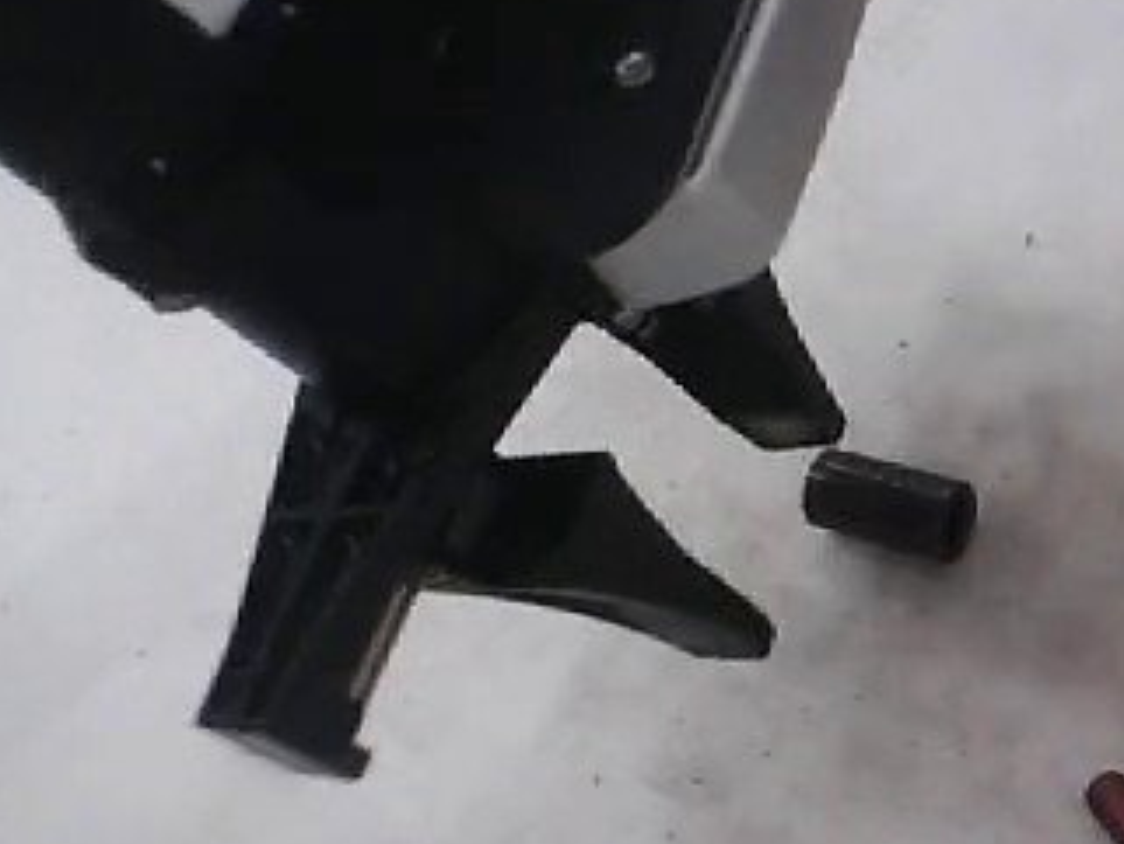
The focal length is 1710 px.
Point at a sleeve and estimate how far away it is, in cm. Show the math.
Position in the image: (891, 509)
Edges: (807, 486), (974, 528)
Size in the image = sqrt((974 - 807)**2 + (528 - 486)**2) = 172 px
Physical size ~ 3.7 cm
Distance from the camera = focal length * physical size / size in the image = 1710 * 3.7 / 172 = 36.8 cm
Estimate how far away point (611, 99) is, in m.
0.20
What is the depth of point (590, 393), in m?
0.43
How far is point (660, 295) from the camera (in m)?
0.22
